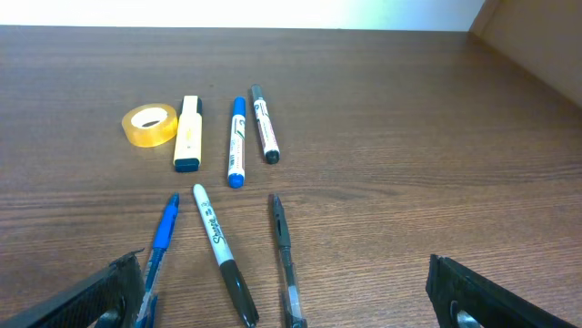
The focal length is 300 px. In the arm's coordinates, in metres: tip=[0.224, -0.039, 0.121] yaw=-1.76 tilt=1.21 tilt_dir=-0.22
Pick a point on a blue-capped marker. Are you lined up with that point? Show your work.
Blue-capped marker: at (237, 128)
Going straight down, the gripper lands: below the picture
Offset right in the picture ≈ -0.048 m
Offset up in the picture ≈ 0.217 m
Picture right, in the arm's axes = (cos(yaw), sin(yaw)) = (cos(-1.76), sin(-1.76)) = (-0.188, -0.982)
Picture up, in the arm's axes = (-sin(yaw), cos(yaw)) = (0.982, -0.188)
Move = offset right * picture right + offset up * picture up = -0.048 * (-0.188, -0.982) + 0.217 * (0.982, -0.188) = (0.222, 0.006) m
Target = tip + move = (0.224, -0.039) + (0.222, 0.006) = (0.446, -0.033) m
Distance to move = sqrt(0.222^2 + 0.006^2) = 0.222 m
Lined up (within 0.02 m)? 0.222 >= 0.02, so no
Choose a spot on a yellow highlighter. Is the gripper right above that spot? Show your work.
Yellow highlighter: at (188, 137)
Going straight down, the gripper lands: below the picture
Offset right in the picture ≈ -0.097 m
Offset up in the picture ≈ 0.196 m
Picture right, in the arm's axes = (cos(yaw), sin(yaw)) = (cos(-1.76), sin(-1.76)) = (-0.188, -0.982)
Picture up, in the arm's axes = (-sin(yaw), cos(yaw)) = (0.982, -0.188)
Move = offset right * picture right + offset up * picture up = -0.097 * (-0.188, -0.982) + 0.196 * (0.982, -0.188) = (0.211, 0.058) m
Target = tip + move = (0.224, -0.039) + (0.211, 0.058) = (0.435, 0.019) m
Distance to move = sqrt(0.211^2 + 0.058^2) = 0.219 m
Lined up (within 0.02 m)? 0.219 >= 0.02, so no
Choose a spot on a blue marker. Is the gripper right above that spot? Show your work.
Blue marker: at (150, 277)
Going straight down, the gripper lands: below the picture
Offset right in the picture ≈ -0.093 m
Offset up in the picture ≈ 0.051 m
Picture right, in the arm's axes = (cos(yaw), sin(yaw)) = (cos(-1.76), sin(-1.76)) = (-0.188, -0.982)
Picture up, in the arm's axes = (-sin(yaw), cos(yaw)) = (0.982, -0.188)
Move = offset right * picture right + offset up * picture up = -0.093 * (-0.188, -0.982) + 0.051 * (0.982, -0.188) = (0.068, 0.082) m
Target = tip + move = (0.224, -0.039) + (0.068, 0.082) = (0.292, 0.043) m
Distance to move = sqrt(0.068^2 + 0.082^2) = 0.107 m
Lined up (within 0.02 m)? 0.107 >= 0.02, so no
